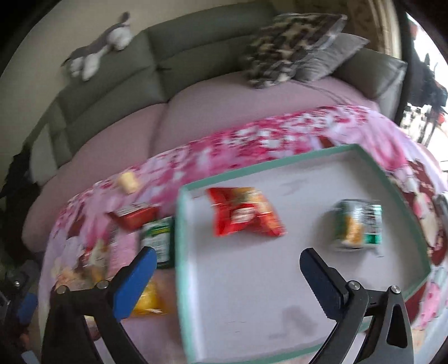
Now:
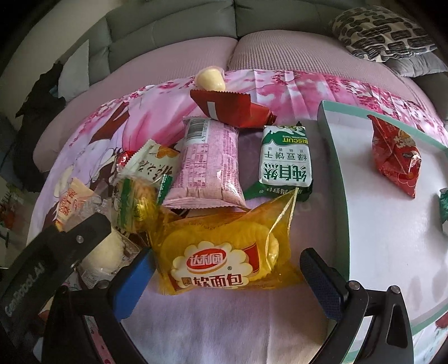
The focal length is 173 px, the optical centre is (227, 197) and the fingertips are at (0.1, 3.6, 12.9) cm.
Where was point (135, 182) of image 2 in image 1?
[92, 271]
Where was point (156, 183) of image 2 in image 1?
[103, 269]
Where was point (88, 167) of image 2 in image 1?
[70, 257]
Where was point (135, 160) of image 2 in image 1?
[93, 255]
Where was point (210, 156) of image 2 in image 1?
[118, 253]
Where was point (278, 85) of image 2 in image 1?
[171, 170]
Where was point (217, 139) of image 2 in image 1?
[122, 241]
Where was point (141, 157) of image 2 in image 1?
[95, 252]
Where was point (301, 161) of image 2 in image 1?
[161, 246]
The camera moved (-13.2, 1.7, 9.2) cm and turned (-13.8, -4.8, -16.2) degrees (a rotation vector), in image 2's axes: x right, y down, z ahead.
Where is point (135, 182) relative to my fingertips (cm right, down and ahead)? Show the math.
In image 1: (92, 271)
Lens distortion: too large to triangulate
Estimated depth ≈ 12.7 cm
Right of the camera ≈ -7.5 cm
Down from the camera ≈ -1.2 cm
Offset = (right, down, depth) - fingertips = (-7.5, -1.2, 12.7) - (0.1, 3.6, 12.9) = (-7.6, -4.8, -0.2) cm
Between the fingers? no
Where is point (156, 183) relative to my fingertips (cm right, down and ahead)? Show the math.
In image 1: (103, 269)
Lens distortion: too large to triangulate
Estimated depth ≈ 14.4 cm
Right of the camera ≈ -6.3 cm
Down from the camera ≈ -1.3 cm
Offset = (right, down, depth) - fingertips = (-6.3, -1.3, 14.4) - (0.1, 3.6, 12.9) = (-6.4, -4.9, 1.5) cm
Between the fingers? no
